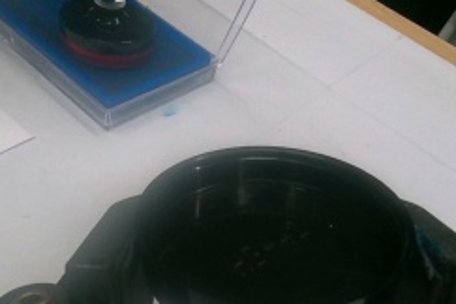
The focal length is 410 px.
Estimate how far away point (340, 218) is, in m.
0.113
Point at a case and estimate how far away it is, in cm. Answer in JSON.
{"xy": [199, 14], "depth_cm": 31.7}
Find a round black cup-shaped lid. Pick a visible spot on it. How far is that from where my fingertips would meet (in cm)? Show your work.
Where the fingertips would meet: pixel (260, 237), depth ≈ 11.2 cm
Round black cup-shaped lid: pixel (276, 231), depth ≈ 11.2 cm
Ahead = object depth - fingertip depth = 11.2 - 11.2 = 0.0 cm
Right of the fingertips ≈ 0.4 cm
Down from the fingertips ≈ -0.2 cm
Distance = sqrt(ahead^2 + right^2 + down^2) = sqrt(0.0^2 + 0.4^2 + (-0.2)^2) = 0.4 cm
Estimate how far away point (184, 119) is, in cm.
23.7
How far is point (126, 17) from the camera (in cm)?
22.3
